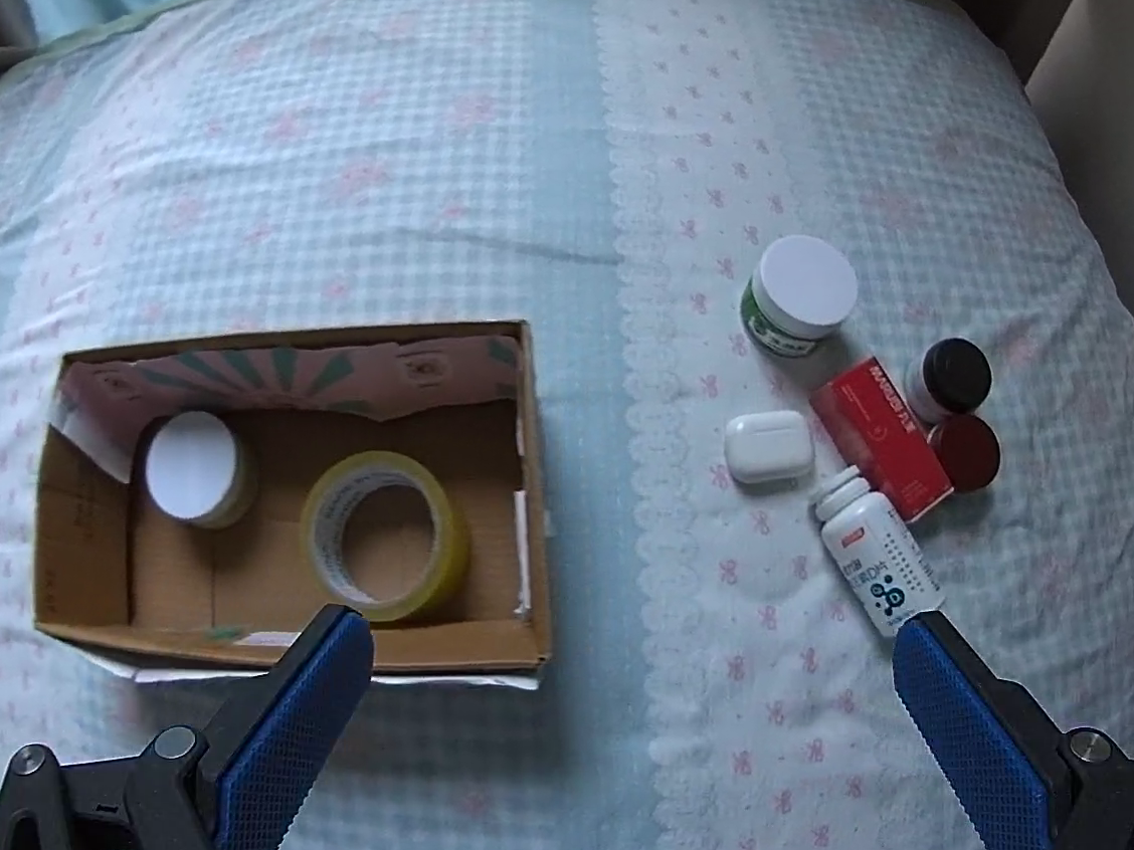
Hey, how wide's the white-lidded jar at <799, 295>, in millimeters?
65 mm.
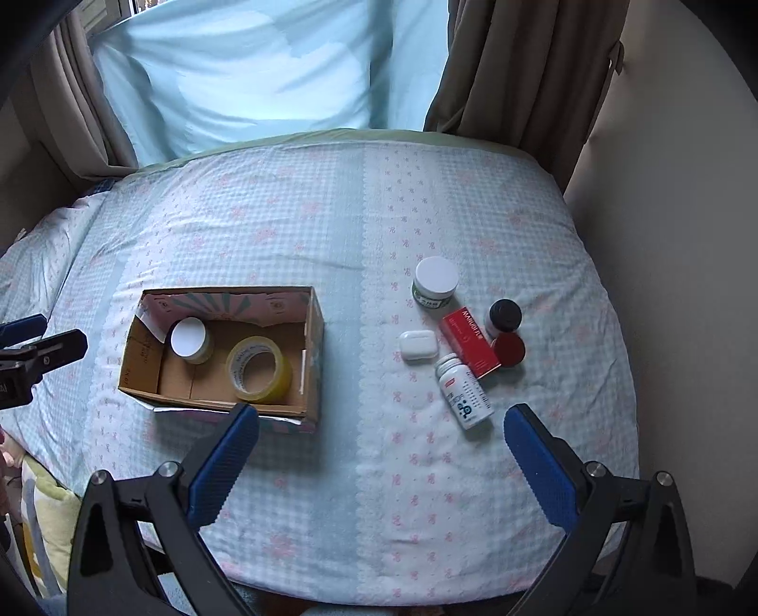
Hey, how wide's the red carton, in millimeters?
50 mm.
